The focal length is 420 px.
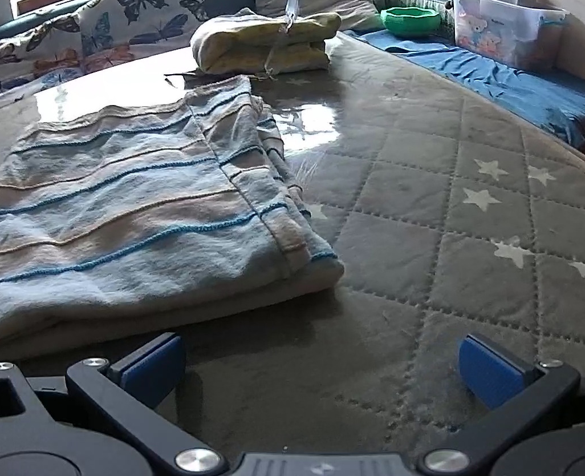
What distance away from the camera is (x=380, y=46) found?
1.53 meters

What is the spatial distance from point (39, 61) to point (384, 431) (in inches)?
75.32

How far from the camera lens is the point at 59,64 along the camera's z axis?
150.2 centimetres

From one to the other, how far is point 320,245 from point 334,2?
1.99 metres

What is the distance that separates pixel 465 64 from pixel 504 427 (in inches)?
60.11

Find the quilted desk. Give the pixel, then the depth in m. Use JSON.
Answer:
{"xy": [522, 239], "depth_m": 0.202}

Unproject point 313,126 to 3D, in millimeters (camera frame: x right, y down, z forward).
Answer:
(15, -84, 315)

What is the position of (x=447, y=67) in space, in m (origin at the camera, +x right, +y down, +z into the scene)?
(0.524, -0.584, 1.298)

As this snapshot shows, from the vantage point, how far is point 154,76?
18.01 inches

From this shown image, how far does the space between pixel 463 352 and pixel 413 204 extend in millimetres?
115

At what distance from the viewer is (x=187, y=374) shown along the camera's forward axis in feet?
0.52

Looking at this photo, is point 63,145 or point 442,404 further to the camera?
point 63,145

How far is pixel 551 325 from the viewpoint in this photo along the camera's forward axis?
159 millimetres

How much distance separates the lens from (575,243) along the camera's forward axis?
195 millimetres

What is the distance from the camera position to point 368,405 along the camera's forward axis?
0.468 feet

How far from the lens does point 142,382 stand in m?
0.10

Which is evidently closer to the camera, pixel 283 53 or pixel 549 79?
pixel 283 53

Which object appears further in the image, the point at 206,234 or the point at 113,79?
the point at 113,79
